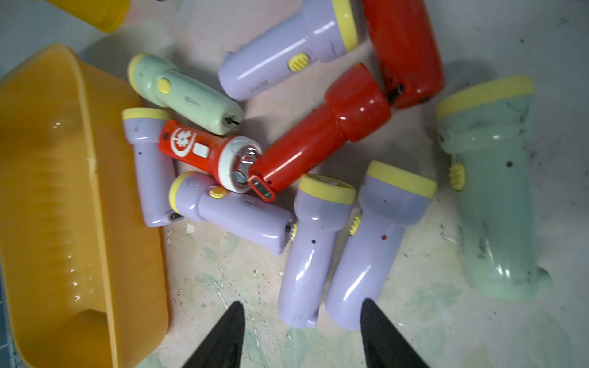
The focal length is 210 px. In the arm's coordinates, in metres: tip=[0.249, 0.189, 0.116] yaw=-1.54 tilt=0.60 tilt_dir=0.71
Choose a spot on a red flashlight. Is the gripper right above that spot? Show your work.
Red flashlight: at (354, 111)
Going straight down, the gripper lands at: (335, 258)
Error right in the picture ≈ 0.016 m
Error up in the picture ≈ 0.103 m
Picture right, in the arm's axes = (cos(yaw), sin(yaw)) = (cos(-1.54), sin(-1.54)) = (0.031, -1.000)
Picture up, in the arm's axes = (-sin(yaw), cos(yaw)) = (1.000, 0.031)
Move = error right × picture right + error up × picture up = 0.016 × (0.031, -1.000) + 0.103 × (1.000, 0.031) = (0.103, -0.013) m
New position = tip + move = (0.249, 0.189) + (0.103, -0.013) = (0.352, 0.176) m
Distance to move = √(0.103² + (-0.013)²) = 0.104 m
Lined up (within 0.02 m)? 0.104 ≥ 0.02, so no
